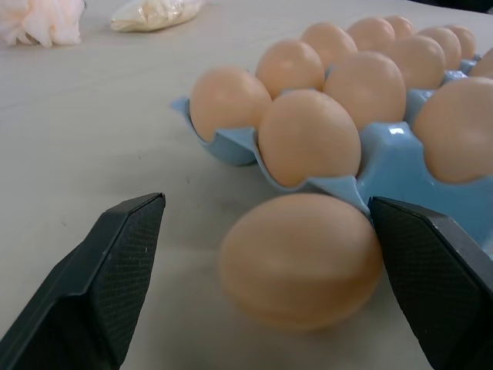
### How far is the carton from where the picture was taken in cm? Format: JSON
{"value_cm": 12.0}

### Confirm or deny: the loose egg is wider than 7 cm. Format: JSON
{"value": false}

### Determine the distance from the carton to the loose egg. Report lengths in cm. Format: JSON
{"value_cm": 6.5}

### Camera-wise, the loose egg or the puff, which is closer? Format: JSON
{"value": "loose egg"}

